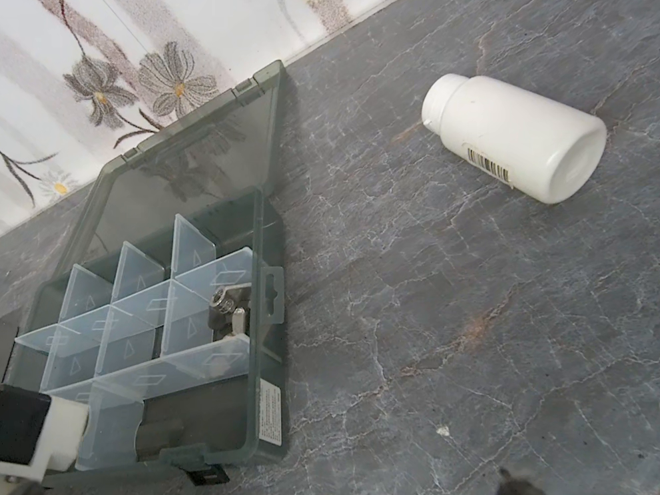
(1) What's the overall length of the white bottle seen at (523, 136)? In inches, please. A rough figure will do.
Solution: I'd say 4 in.
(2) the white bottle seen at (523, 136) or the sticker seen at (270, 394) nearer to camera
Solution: It looks like the white bottle is nearer.
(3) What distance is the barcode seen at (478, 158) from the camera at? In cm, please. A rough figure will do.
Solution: Roughly 29 cm from the viewpoint.
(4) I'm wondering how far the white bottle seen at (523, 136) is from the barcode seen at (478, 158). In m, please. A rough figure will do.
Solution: I'd say 0.03 m.
